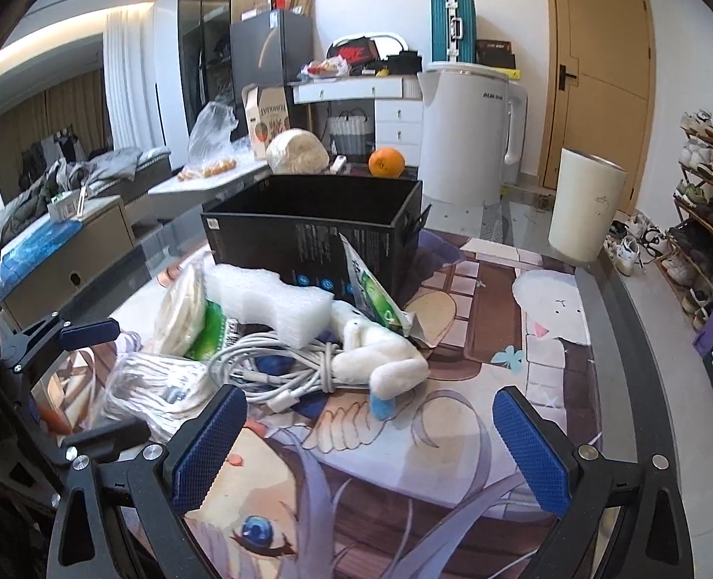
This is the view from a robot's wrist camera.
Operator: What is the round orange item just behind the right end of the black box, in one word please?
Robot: Orange
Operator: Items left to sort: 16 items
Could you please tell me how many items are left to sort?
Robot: 16 items
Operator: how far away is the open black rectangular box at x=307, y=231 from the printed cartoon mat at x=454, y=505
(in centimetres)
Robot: 19
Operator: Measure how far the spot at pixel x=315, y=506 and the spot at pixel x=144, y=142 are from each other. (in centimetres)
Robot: 396
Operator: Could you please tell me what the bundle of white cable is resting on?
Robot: The bundle of white cable is resting on a mat with a cartoon print.
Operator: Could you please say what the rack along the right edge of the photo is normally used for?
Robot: Storing shoes
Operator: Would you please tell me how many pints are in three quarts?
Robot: There are six pints in three quarts.
